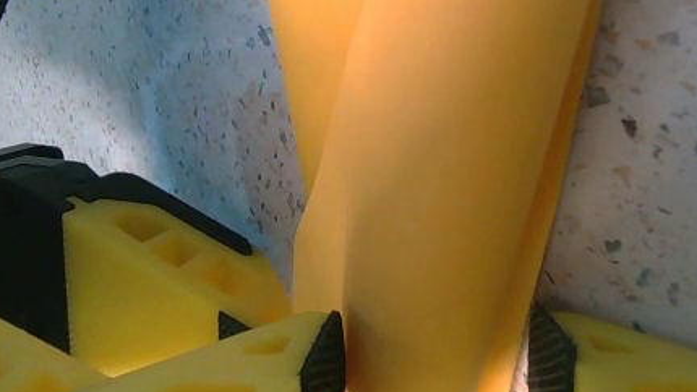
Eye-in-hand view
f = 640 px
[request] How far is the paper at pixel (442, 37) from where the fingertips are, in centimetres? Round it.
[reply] 5 cm away.
